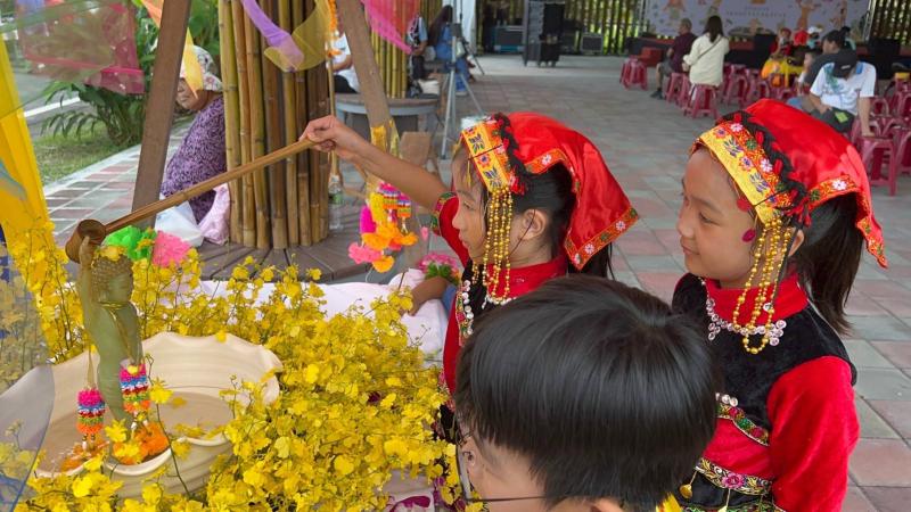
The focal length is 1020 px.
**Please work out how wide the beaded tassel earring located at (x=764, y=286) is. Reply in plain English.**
4cm, roughly.

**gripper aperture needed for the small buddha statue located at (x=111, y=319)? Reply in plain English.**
Close to 7cm.

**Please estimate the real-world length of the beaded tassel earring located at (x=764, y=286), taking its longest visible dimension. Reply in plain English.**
Roughly 20cm at its longest.

